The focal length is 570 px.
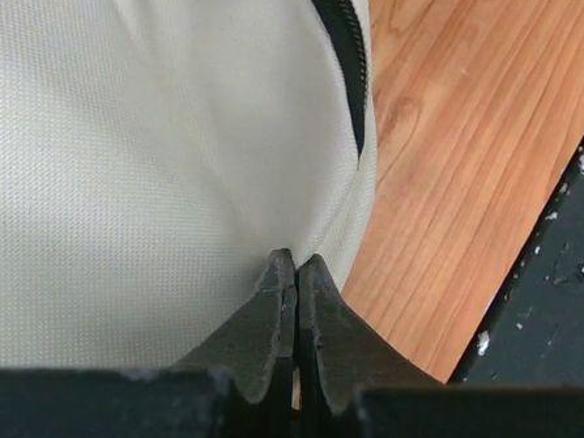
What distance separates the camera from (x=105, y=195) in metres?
0.149

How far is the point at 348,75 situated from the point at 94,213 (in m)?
0.076

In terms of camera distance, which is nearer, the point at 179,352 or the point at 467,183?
the point at 179,352

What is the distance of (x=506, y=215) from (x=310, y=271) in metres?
0.086

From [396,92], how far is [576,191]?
0.069 meters

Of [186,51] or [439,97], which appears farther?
[439,97]

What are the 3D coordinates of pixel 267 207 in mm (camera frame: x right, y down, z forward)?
(-7, -3, 158)

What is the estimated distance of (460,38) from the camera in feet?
0.612

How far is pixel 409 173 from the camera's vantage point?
0.180 meters

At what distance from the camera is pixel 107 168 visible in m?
0.149

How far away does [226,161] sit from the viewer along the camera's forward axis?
159mm

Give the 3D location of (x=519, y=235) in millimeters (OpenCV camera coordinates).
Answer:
(74, 5, 183)

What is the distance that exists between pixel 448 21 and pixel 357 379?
149 mm

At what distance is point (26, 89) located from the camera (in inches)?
5.74

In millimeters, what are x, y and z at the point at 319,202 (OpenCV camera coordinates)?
(7, -5, 152)

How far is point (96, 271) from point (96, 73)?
5.3 centimetres

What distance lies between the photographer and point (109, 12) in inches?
6.06

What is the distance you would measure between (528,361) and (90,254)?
0.444ft

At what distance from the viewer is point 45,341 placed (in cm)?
15.1

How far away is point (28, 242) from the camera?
147mm

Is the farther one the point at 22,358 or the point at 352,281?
the point at 352,281
